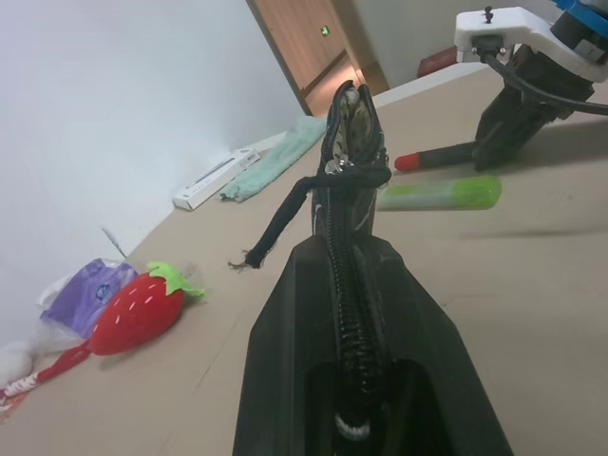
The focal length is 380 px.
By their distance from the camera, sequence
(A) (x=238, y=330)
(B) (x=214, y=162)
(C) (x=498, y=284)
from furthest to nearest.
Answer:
(B) (x=214, y=162) → (A) (x=238, y=330) → (C) (x=498, y=284)

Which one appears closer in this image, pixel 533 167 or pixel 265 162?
pixel 533 167

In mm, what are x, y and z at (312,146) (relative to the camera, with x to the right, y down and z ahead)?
(15, -145, 654)

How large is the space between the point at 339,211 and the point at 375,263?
20 millimetres

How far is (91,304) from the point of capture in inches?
18.87

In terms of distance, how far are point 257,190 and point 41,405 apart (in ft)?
1.255

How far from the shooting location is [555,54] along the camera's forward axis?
26.4cm

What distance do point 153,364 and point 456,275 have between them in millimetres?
278

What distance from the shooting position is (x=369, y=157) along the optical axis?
4.19 inches

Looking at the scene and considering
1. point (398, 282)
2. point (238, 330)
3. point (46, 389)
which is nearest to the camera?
point (398, 282)

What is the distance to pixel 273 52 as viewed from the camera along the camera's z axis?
117.1cm

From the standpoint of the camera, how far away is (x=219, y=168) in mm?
778

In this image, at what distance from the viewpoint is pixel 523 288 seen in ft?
0.699

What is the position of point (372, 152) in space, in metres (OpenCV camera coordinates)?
(0.020, -0.022, 0.107)

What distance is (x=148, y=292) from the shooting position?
1.220 feet

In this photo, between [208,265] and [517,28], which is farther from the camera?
[208,265]

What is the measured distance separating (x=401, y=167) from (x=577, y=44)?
179 mm

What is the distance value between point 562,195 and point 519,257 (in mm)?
65

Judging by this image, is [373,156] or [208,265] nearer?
[373,156]

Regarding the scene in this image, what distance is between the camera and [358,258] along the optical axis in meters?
0.075

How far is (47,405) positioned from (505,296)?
0.445 metres

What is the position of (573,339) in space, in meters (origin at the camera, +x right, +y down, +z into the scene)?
(0.129, 0.052, 0.177)

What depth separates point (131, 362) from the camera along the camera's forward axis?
371 millimetres
